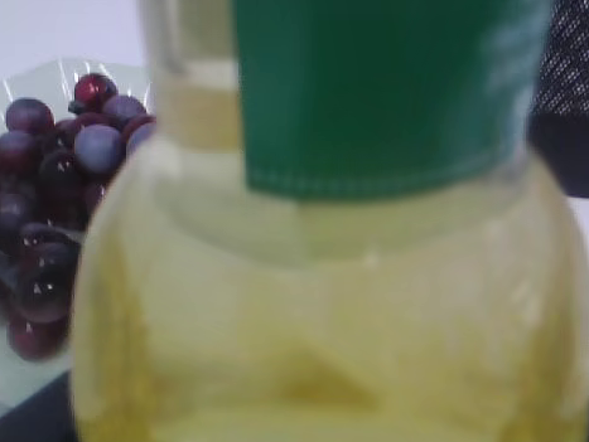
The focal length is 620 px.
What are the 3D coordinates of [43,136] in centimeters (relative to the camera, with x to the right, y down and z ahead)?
(-10.0, -3.4, 25.3)

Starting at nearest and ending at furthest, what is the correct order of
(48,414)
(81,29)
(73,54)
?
(48,414), (73,54), (81,29)

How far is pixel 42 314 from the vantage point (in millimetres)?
205

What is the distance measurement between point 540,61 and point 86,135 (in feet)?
0.705

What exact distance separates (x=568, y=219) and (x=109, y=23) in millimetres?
391

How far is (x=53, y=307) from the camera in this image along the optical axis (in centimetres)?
20.6

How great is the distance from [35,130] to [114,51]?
0.740 feet

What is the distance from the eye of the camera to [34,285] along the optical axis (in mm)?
206

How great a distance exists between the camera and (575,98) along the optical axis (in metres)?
0.292

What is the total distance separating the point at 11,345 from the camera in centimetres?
21.4

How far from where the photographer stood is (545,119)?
308 mm

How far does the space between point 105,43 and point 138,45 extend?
0.082ft

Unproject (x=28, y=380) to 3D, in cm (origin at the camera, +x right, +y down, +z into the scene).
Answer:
(-8.6, 5.2, 21.0)

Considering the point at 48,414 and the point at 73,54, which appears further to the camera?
the point at 73,54

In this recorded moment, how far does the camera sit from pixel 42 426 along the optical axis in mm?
83

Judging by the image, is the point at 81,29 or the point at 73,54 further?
the point at 81,29

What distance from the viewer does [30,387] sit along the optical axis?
0.683 ft

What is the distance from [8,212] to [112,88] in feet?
0.217

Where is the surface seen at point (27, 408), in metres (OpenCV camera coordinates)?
(-0.036, 0.025, 0.088)

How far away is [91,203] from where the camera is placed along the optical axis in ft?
0.752

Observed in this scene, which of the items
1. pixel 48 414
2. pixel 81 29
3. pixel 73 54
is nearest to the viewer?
pixel 48 414

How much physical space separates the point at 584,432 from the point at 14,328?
7.23 inches
